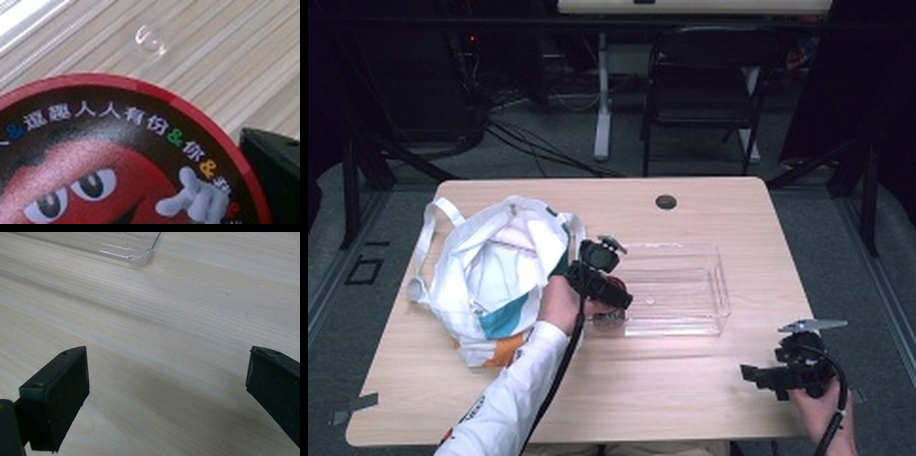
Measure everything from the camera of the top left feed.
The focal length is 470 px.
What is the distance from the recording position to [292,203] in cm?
8.6

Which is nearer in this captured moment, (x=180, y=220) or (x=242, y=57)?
(x=180, y=220)

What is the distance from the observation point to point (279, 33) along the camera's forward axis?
216mm

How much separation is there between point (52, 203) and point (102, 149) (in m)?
0.011

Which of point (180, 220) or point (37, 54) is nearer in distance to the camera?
point (180, 220)

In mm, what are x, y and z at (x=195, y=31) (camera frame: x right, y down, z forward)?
(18, -33, 206)

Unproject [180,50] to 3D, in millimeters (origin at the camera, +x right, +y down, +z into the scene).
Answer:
(11, -25, 202)

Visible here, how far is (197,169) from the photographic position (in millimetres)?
76

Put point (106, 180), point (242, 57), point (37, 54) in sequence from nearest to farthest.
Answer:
point (106, 180), point (37, 54), point (242, 57)

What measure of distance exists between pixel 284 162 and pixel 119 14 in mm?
125

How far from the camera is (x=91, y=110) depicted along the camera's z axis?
0.242ft

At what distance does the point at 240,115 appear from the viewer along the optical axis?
0.202m

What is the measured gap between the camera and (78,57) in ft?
0.624

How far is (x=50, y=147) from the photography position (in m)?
0.071

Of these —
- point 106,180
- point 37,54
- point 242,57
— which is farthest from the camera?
point 242,57

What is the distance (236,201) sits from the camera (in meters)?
0.076

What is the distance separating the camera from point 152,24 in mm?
202

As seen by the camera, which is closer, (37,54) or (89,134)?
(89,134)

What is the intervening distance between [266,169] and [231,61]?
118 millimetres

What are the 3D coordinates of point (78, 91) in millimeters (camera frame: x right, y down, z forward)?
(-11, -3, 74)

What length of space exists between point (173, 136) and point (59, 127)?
1.8cm

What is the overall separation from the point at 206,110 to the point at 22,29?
81mm

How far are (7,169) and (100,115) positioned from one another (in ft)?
0.055
